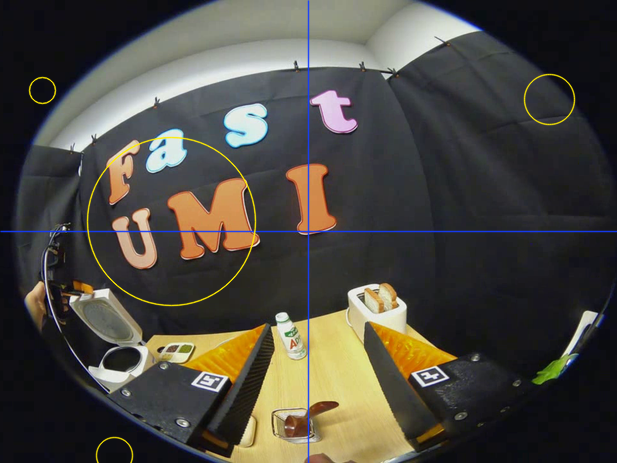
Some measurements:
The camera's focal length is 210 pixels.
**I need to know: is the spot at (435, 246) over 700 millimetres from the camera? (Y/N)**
Y.

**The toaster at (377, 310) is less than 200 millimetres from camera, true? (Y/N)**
N.

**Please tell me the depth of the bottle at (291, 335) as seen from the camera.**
526 millimetres.

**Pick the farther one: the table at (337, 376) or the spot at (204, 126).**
The spot at (204, 126).

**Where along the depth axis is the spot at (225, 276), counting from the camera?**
829 millimetres.

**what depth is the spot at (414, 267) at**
934 millimetres.

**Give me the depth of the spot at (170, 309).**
818 millimetres.

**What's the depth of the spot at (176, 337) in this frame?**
746 millimetres.

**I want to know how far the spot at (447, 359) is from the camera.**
71 millimetres.

